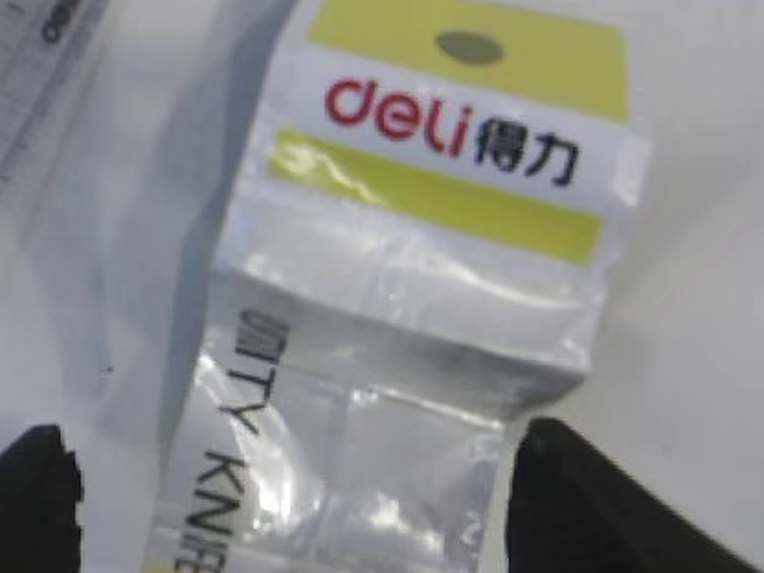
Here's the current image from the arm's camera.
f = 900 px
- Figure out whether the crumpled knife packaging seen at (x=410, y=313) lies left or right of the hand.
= right
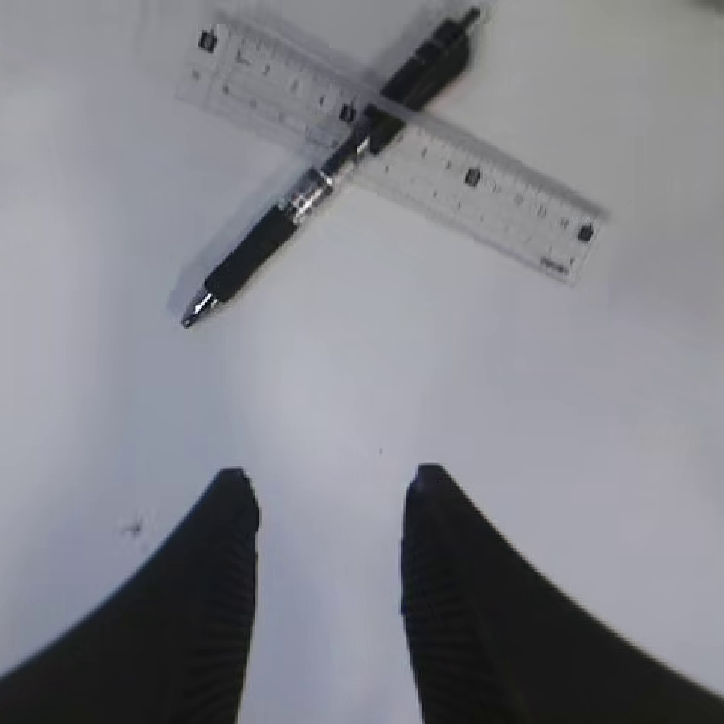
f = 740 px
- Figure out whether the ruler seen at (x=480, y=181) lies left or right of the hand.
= right
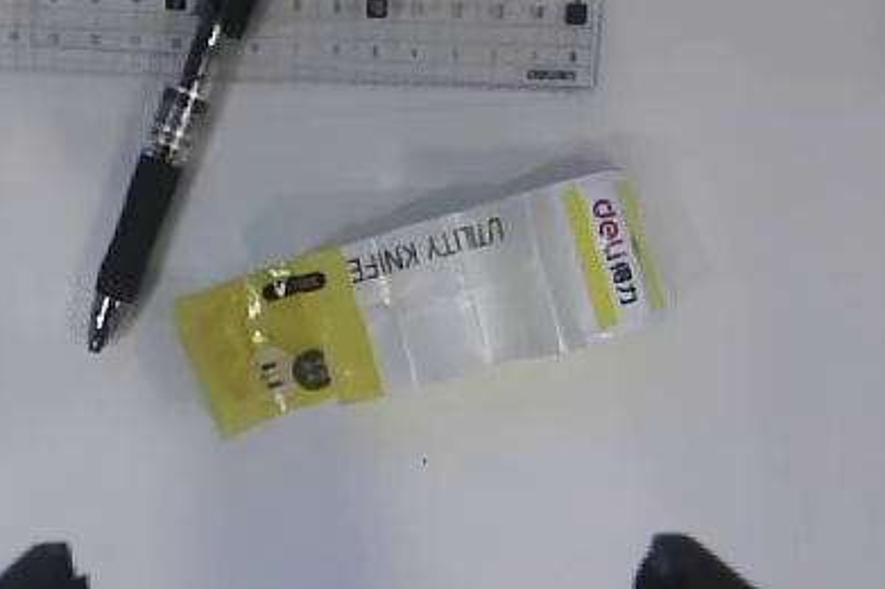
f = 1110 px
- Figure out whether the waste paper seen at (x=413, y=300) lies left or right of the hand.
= right
